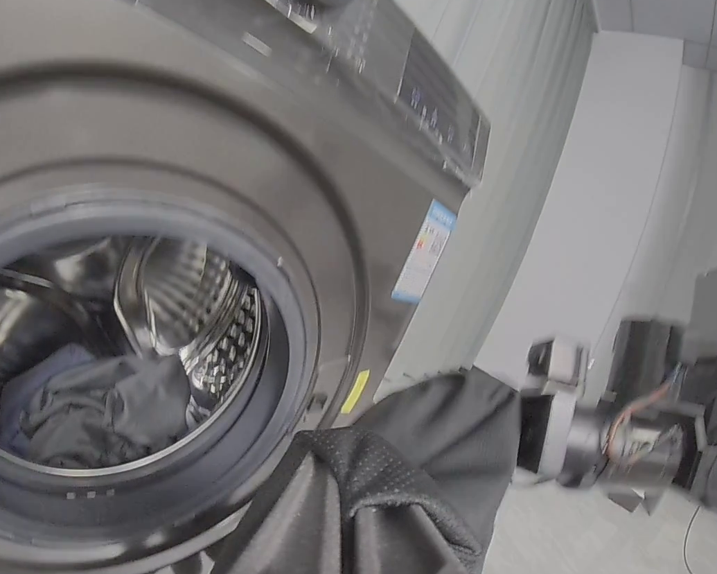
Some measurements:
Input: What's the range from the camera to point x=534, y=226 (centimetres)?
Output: about 232.8 cm
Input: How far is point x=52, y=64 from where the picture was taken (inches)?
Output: about 4.6 in
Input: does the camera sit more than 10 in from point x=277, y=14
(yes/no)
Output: no
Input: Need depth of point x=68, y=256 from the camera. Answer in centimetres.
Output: about 38.9 cm
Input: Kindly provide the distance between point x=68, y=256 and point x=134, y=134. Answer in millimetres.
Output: about 342 mm
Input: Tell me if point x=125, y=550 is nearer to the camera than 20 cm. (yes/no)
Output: no
